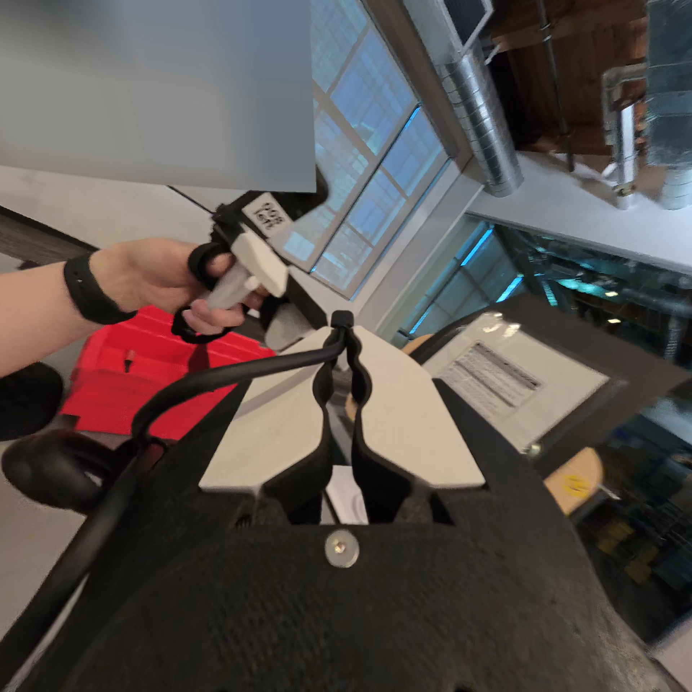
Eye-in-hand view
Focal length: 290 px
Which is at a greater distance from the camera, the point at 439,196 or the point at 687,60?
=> point at 439,196
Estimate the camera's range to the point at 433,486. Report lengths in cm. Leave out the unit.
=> 6
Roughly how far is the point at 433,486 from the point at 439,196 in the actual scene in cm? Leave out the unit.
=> 408
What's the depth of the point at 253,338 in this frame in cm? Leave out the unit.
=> 284
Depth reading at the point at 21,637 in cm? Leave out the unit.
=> 4
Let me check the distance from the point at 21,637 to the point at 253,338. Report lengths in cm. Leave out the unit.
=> 293
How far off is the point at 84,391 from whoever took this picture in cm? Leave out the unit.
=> 32
